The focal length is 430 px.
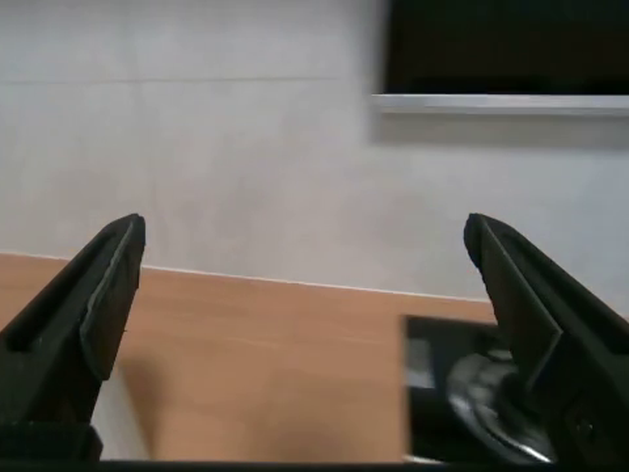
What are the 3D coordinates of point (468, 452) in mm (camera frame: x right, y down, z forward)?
(192, 274, 560)

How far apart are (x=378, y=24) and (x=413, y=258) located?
16.81 inches

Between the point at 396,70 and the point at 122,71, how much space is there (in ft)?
1.611

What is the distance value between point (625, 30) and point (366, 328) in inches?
22.01

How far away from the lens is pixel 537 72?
60.3 centimetres

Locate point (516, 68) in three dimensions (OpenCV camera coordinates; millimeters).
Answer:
(271, -226, 603)

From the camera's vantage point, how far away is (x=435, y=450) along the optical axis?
566 millimetres

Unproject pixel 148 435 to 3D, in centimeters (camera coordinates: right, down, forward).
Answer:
(-22.2, 26.8, 55.6)

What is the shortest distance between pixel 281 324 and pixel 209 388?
0.189 m

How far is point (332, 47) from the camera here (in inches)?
27.75

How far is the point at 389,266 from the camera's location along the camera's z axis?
0.875 m

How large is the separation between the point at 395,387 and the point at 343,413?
0.096 meters

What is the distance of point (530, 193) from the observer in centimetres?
78.0

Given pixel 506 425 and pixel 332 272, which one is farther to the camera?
pixel 332 272

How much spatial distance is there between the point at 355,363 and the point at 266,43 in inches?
21.56

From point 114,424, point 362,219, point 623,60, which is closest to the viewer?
point 114,424

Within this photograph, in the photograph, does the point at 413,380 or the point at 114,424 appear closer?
the point at 114,424

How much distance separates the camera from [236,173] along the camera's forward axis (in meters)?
0.820

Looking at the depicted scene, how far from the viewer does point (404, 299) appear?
2.866 ft

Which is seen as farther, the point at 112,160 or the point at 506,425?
the point at 112,160

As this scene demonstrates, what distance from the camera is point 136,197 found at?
86.8 cm

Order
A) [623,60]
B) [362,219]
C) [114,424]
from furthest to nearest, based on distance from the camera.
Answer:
[362,219] > [623,60] > [114,424]

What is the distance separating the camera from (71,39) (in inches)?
29.20
